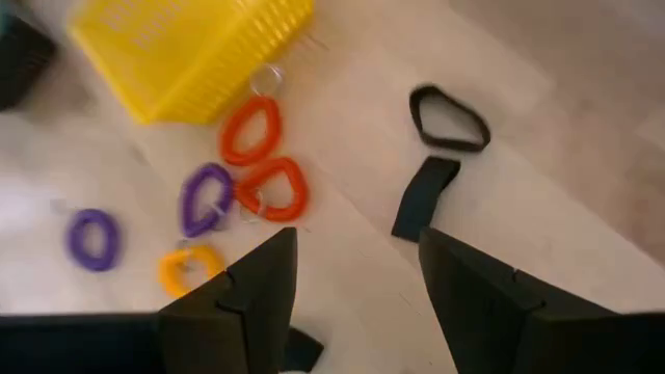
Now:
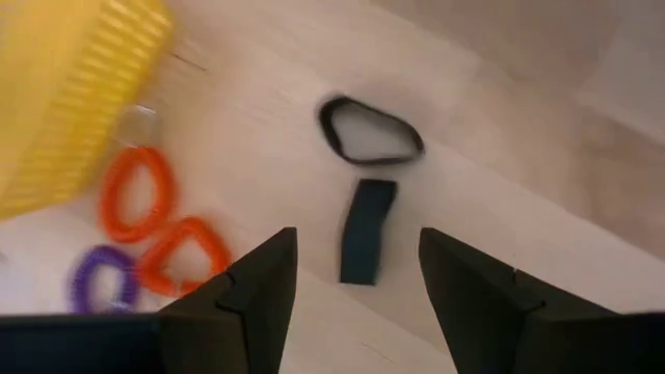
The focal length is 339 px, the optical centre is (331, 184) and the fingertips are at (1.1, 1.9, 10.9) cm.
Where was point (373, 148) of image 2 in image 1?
[448, 131]
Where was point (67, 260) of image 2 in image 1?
[187, 170]
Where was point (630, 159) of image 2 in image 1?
out of view
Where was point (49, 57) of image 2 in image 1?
[225, 20]
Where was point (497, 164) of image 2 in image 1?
[548, 169]
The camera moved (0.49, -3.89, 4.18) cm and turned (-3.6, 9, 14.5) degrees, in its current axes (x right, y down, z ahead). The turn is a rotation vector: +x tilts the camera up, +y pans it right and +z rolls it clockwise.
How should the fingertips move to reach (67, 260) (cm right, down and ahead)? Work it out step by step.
In image 1: (187, 170)
Lens distortion: small
With the camera's turn undone = (187, 170) rotated by (3.6, -9, -14.5) degrees = (118, 194)
Parallax in y = 194 - 260 = -66 px
Pixels from centre = 194 - 184 = 10 px
Depth = (focal length * move down - pixels from centre * move ahead) / parallax = (339 * (-3.89) - 10 * 4.18) / (-66) = (-1318.71 - 41.8) / (-66) = -1360.51 / (-66) = 20.6 cm
Right of the camera ~ -16.3 cm
Down from the camera ~ 4.7 cm
Offset = (right, down, depth) - fingertips = (-16.3, 4.7, 20.6) - (1.1, 1.9, 10.9) = (-17.4, 2.8, 9.7) cm
Would closing now pinch that exact spot? no
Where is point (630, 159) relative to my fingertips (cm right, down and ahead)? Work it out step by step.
In image 1: out of view, so can't triangulate
Estimated depth ~ 15.9 cm
Right of the camera ~ 14.2 cm
Down from the camera ~ -1.2 cm
Offset = (right, down, depth) - fingertips = (14.2, -1.2, 15.9) - (1.1, 1.9, 10.9) = (13.1, -3.1, 5.0) cm
Would closing now pinch that exact spot? no
